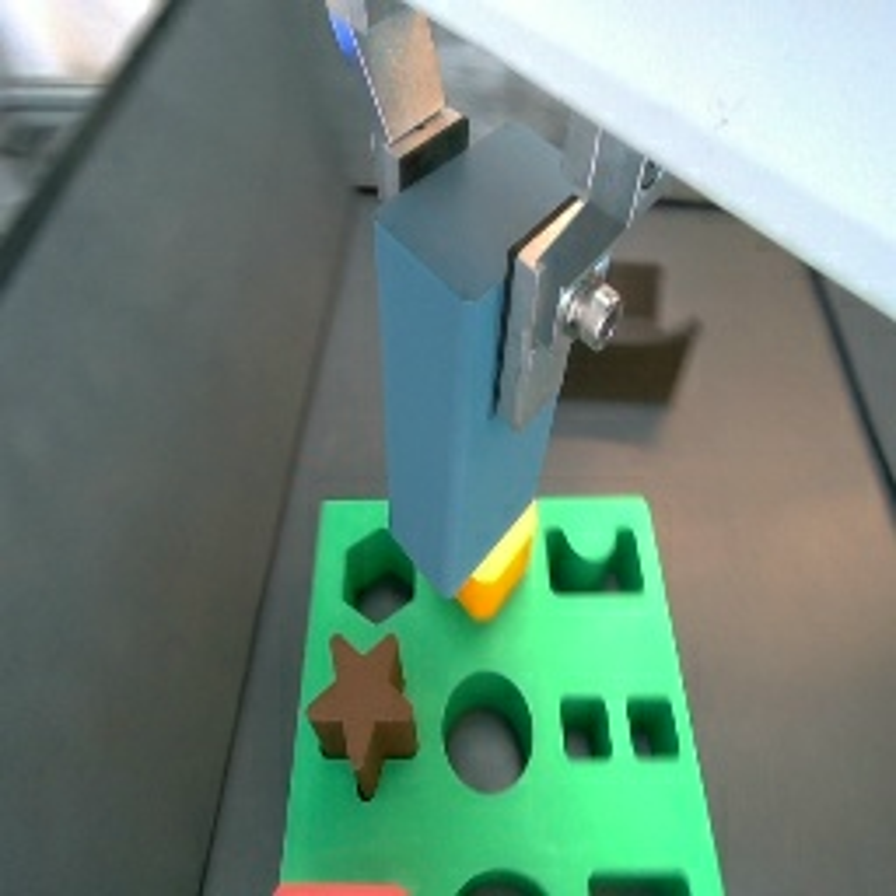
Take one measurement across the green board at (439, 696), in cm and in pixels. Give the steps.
Physical size: about 22.7 cm
Endpoints: (302, 696), (684, 696)
Apparent size = 684 - 302 = 382 px
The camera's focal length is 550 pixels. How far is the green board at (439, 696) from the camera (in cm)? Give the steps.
Depth = focal length * physical size / apparent size = 550 * 22.7 / 382 = 32.7 cm
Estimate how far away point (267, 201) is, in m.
0.519
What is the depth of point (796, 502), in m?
0.440
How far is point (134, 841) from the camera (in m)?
0.304
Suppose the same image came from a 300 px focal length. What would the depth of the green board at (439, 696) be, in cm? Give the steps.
Depth = focal length * physical size / apparent size = 300 * 22.7 / 382 = 17.8 cm
